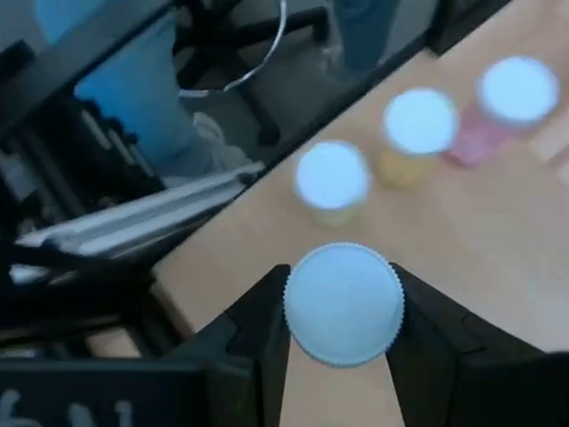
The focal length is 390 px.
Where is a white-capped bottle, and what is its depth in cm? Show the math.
Pixel: (343, 304)
Edges: (343, 242), (343, 367)
Size in the image = 367 - 242 = 125 px
Actual size ≈ 2.6 cm
Distance = focal length · actual size / size in the image = 390 · 2.6 / 125 = 8.1 cm
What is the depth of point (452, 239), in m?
0.194
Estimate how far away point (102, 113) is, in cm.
39.4
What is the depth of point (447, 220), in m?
0.196
